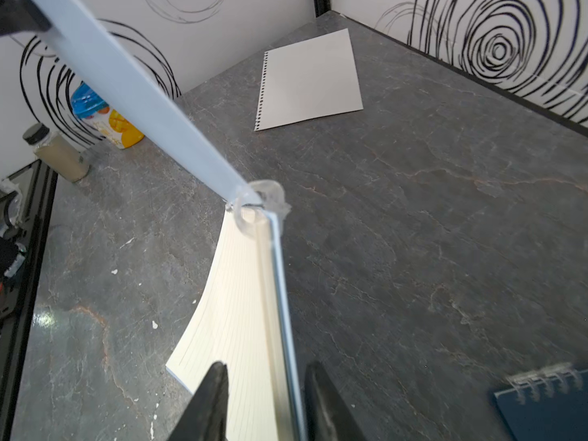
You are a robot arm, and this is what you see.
depth of the juice carton @ (108, 121) (mm) = 470
distance camera to the small bottle @ (59, 154) (mm) = 462
farther object (the loose page @ (310, 79) | the surface at (422, 109)) = loose page @ (310, 79)
